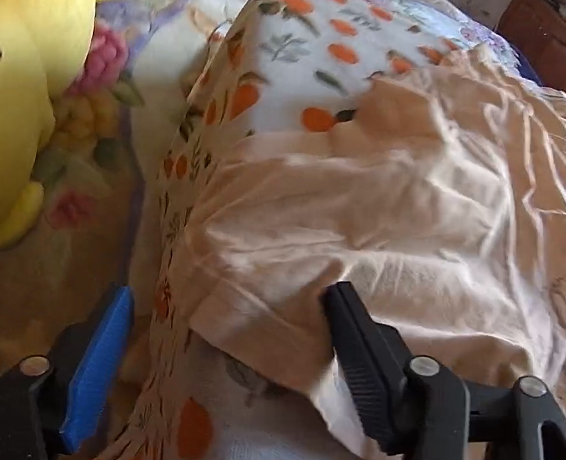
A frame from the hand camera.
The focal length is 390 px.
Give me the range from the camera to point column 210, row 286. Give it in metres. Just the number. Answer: 0.113
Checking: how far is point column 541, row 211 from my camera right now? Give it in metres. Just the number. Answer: 0.193
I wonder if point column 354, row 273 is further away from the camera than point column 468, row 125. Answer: No
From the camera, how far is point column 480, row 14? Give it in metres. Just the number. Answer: 1.697
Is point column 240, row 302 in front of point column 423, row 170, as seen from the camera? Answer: Yes
